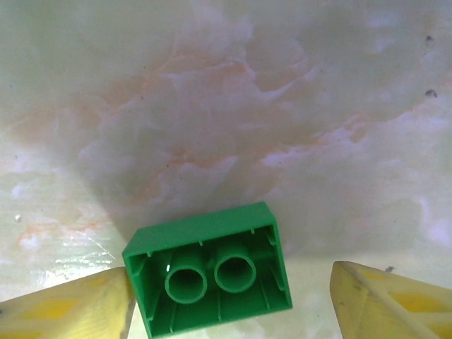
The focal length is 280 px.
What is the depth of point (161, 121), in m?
0.098
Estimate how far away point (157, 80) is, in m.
0.095
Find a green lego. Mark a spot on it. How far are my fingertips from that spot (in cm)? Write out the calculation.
Where the fingertips would meet: at (233, 277), depth ~ 9.3 cm
Green lego: at (206, 270), depth ~ 9.1 cm
Forward = object depth - fingertip depth = 9.1 - 9.3 = -0.2 cm
Right of the fingertips ~ -0.9 cm
Down from the fingertips ~ -0.3 cm
Straight-line distance = sqrt(forward**2 + right**2 + down**2) = sqrt((-0.2)**2 + (-0.9)**2 + (-0.3)**2) = 1.0 cm
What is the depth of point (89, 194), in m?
0.102
